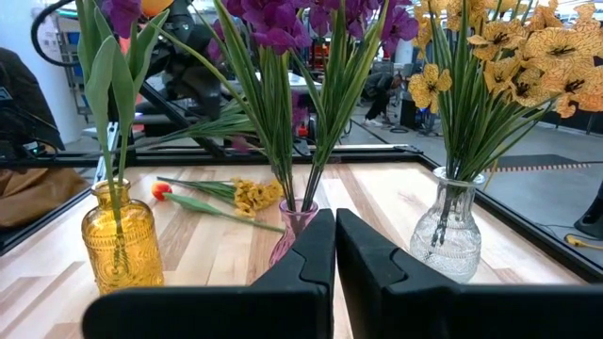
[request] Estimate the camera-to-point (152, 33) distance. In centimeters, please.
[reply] 26.1 cm
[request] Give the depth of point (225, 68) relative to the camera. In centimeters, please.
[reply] 44.9 cm
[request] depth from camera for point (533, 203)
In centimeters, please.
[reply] 262.8 cm
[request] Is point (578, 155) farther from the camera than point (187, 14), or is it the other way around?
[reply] Point (578, 155)
